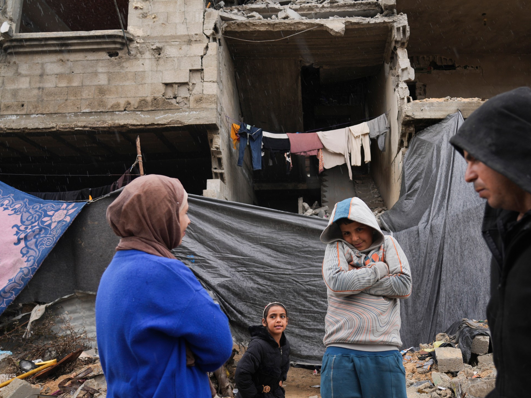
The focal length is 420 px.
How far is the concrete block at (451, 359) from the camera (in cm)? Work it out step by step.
Edge pixels: (436, 359), (462, 359)
Real span ≈ 26.8 cm
Apparent span = 462 − 436 = 26 px
Distance from the camera = focal length × real span ÷ apparent span = 420 × 26.8 ÷ 26 = 432.9 cm
